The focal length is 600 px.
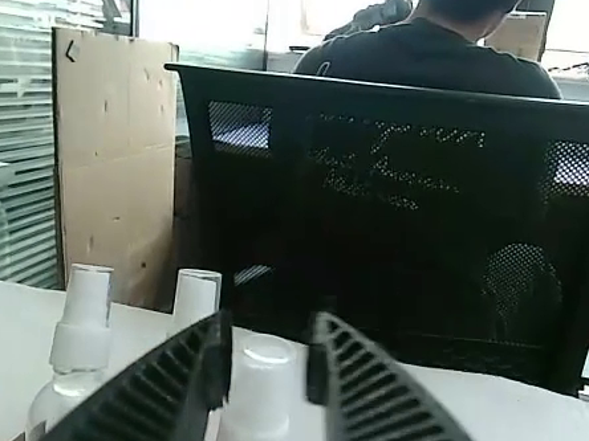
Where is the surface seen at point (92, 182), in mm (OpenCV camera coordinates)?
(-394, -75, 1160)

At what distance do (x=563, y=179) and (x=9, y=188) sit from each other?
0.958 metres

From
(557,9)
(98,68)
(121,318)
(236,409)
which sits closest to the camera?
(236,409)

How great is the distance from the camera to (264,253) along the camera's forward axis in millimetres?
669

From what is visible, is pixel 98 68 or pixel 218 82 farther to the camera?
pixel 98 68

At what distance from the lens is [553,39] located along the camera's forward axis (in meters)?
2.169

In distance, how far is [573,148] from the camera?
55.9cm

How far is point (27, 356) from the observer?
0.431m

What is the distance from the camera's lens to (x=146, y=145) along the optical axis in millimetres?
1324

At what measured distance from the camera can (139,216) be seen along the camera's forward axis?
1343 millimetres

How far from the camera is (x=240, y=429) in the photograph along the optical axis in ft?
0.615

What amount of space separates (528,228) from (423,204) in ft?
0.329

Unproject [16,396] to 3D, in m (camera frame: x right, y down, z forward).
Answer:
(-0.181, 0.115, 0.386)

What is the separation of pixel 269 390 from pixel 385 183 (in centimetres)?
44.8

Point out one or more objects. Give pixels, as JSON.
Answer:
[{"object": "black mesh chair", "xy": [446, 258]}]

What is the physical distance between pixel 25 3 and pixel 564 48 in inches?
70.92

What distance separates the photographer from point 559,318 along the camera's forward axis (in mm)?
616

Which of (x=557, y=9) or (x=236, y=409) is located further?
(x=557, y=9)
